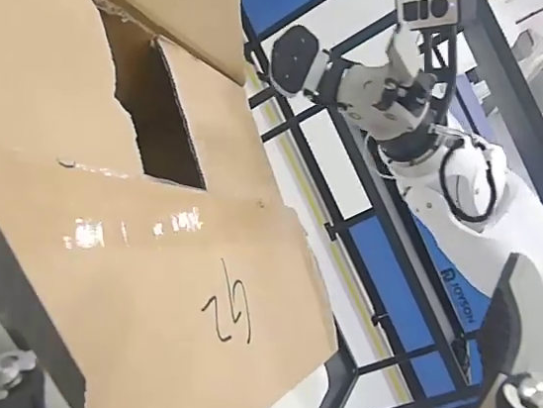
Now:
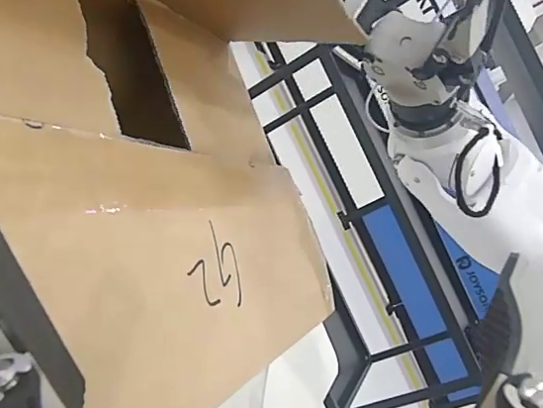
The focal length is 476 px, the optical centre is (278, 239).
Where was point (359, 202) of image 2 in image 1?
[346, 214]
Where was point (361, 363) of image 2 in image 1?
[348, 376]
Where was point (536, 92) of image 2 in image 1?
[519, 105]
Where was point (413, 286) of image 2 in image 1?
[400, 298]
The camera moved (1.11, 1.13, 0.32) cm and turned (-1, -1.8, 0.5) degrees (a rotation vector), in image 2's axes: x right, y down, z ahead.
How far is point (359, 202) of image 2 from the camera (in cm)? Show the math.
In image 1: (346, 214)
Lens distortion: small
Without the rotation = (346, 214) rotated by (1, 1.8, -0.5) degrees = (361, 205)
Disparity in y = 205 - 202 = 3 px, too small to triangulate
Estimated depth ≈ 313.6 cm
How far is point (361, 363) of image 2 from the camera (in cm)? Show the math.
In image 1: (348, 376)
Lens distortion: small
Without the rotation = (348, 376) rotated by (1, 1.8, -0.5) degrees = (364, 367)
Disparity in y = 367 - 363 = 4 px, too small to triangulate
Estimated depth ≈ 137.2 cm
